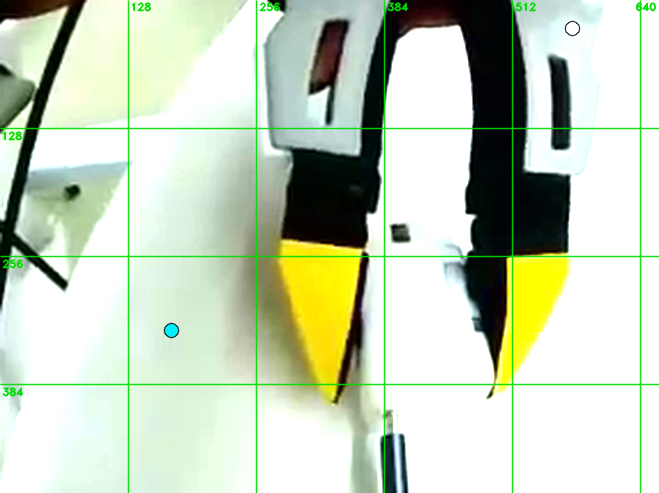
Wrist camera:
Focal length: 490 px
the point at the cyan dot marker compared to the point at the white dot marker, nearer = the point at the white dot marker
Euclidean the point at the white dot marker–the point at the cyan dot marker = 16.0 centimetres
